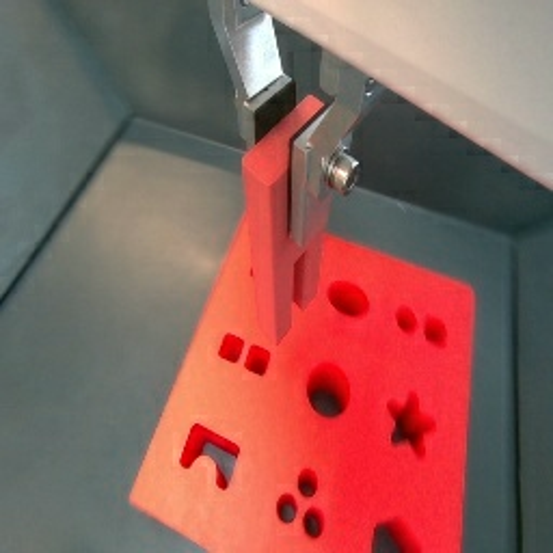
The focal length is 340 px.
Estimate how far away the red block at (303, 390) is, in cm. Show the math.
Actual span ≈ 23.8 cm
Edge pixels: (175, 383), (466, 399)
Span in pixels = √((466 − 175)² + (399 − 383)²) = 291 px
Distance from the camera = focal length × actual span / span in pixels = 340 × 23.8 / 291 = 27.8 cm
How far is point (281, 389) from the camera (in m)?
0.278
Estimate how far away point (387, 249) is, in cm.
39.2
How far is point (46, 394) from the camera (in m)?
0.334
